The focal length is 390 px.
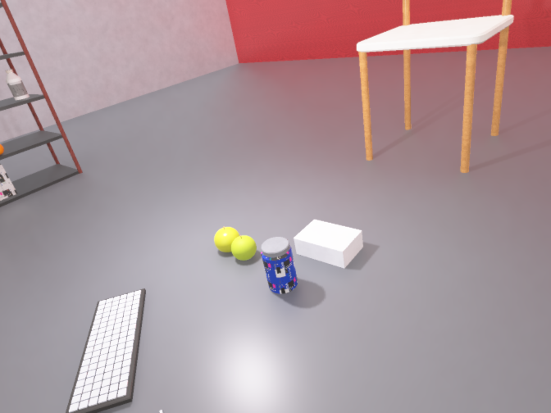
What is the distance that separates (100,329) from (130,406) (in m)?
0.26

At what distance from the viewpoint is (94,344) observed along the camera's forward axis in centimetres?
93.2

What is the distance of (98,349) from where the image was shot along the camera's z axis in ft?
2.99

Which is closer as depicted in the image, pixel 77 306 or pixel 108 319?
pixel 108 319

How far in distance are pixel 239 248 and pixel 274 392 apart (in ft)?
1.46

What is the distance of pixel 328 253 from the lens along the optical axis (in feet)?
3.43

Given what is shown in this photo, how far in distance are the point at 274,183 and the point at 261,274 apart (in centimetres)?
58.8

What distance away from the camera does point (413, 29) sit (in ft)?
4.94

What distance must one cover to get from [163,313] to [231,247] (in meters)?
0.26

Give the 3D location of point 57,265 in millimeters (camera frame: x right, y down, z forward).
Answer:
(-730, 197, 1318)

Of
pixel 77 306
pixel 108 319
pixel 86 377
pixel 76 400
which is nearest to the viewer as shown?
pixel 76 400

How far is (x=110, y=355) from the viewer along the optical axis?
888mm

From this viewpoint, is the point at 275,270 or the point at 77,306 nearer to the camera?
the point at 275,270

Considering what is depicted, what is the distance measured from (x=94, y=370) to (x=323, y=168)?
110.7cm

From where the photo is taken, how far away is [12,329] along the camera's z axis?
3.474ft

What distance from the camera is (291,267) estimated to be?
3.160 ft

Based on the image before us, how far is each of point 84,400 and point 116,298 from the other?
31.2 centimetres

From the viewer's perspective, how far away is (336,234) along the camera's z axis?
107.9 centimetres

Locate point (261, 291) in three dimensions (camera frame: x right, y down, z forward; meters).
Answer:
(-0.037, 0.222, 1.014)

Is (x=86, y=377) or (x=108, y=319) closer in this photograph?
(x=86, y=377)

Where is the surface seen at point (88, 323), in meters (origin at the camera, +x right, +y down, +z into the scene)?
(-0.490, 0.306, 1.027)

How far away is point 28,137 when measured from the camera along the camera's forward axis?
2.13 meters

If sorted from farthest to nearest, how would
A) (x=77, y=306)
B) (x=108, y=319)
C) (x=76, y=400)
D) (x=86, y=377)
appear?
1. (x=77, y=306)
2. (x=108, y=319)
3. (x=86, y=377)
4. (x=76, y=400)
